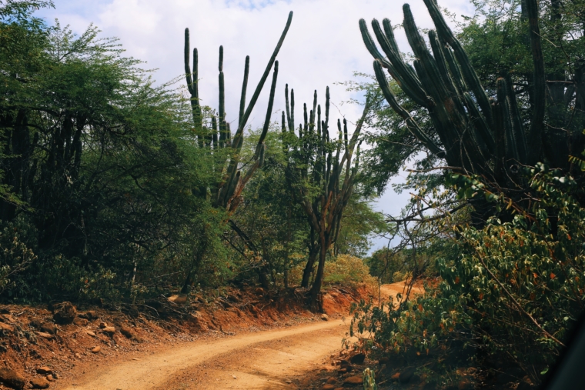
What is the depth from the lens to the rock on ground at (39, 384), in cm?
709.8
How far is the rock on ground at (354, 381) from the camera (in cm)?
746.1
